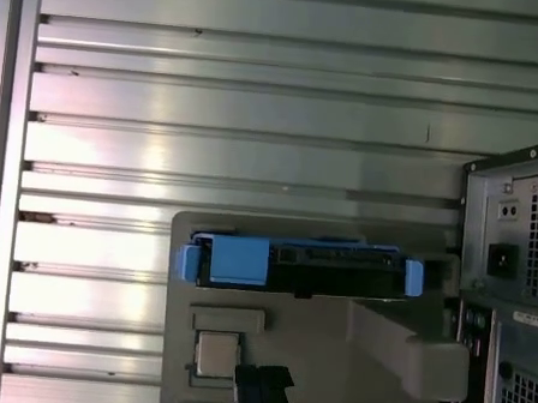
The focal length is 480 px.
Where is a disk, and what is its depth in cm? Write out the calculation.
Position in the image: (297, 266)
Opposite edges: (307, 296), (310, 238)
Size in the image = √((310 − 307)² + (296 − 238)²) = 58 px
Real size ≈ 2.8 cm
Depth = focal length × real size ÷ size in the image = 480 × 2.8 ÷ 58 = 23.2 cm
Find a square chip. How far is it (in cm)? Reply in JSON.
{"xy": [216, 354], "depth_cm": 35.7}
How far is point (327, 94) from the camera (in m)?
0.389
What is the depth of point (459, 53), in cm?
39.2
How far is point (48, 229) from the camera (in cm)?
37.7
